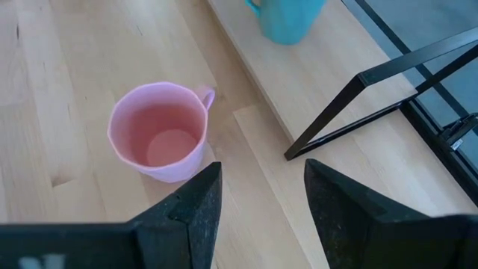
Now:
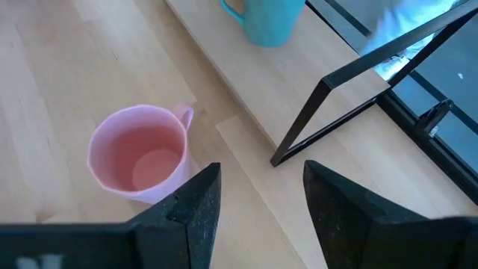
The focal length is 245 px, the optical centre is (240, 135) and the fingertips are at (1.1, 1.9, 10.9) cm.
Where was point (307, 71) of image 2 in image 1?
[333, 68]
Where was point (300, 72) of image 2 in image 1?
[326, 68]
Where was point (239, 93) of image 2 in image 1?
[261, 82]
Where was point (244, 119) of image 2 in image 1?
[262, 110]
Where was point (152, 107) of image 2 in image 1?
[175, 85]
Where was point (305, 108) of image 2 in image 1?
[332, 104]
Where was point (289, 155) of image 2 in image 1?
[305, 150]
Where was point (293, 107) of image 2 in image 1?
[315, 104]
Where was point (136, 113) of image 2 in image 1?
[158, 90]
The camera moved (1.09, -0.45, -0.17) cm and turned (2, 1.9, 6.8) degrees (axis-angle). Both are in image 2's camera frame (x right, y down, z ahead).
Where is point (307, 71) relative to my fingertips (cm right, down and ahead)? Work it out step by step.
In image 1: (333, 68)
Lens distortion: small
With the camera's turn undone = (333, 68) rotated by (-2, -1.9, -6.8) degrees = (315, 68)
Shift in x = 315 - 307 = 8 px, too small to triangulate
Depth ≈ 34.2 cm
Right of the camera = (x - centre x) * depth / focal length = (307 - 240) * 34.2 / 245 = 9.4 cm
Down from the camera = (y - centre y) * depth / focal length = (71 - 135) * 34.2 / 245 = -8.9 cm
Offset = (right, down, depth) - fingertips = (9.4, -8.9, 34.2) - (1.1, 1.9, 10.9) = (8.3, -10.8, 23.3) cm
Between the fingers? no
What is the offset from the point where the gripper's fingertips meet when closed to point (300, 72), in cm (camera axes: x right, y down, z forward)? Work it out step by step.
In image 1: (326, 68)
Lens distortion: small
With the camera's turn undone = (326, 68) rotated by (-2, -1.9, -6.8) degrees = (308, 69)
Shift in x = 308 - 300 = 8 px, too small to triangulate
Depth ≈ 34.0 cm
Right of the camera = (x - centre x) * depth / focal length = (300 - 240) * 34.0 / 245 = 8.3 cm
Down from the camera = (y - centre y) * depth / focal length = (72 - 135) * 34.0 / 245 = -8.7 cm
Offset = (right, down, depth) - fingertips = (8.3, -8.7, 34.0) - (1.1, 1.9, 10.9) = (7.2, -10.6, 23.1) cm
Between the fingers? no
